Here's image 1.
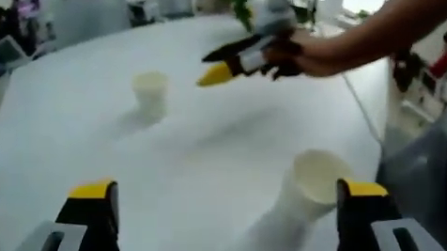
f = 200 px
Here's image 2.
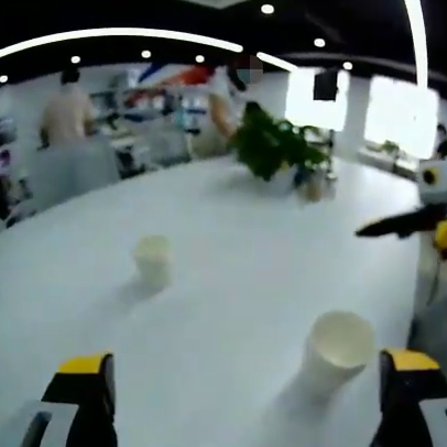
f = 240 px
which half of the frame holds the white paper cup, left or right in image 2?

left

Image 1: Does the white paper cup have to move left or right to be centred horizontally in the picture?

right

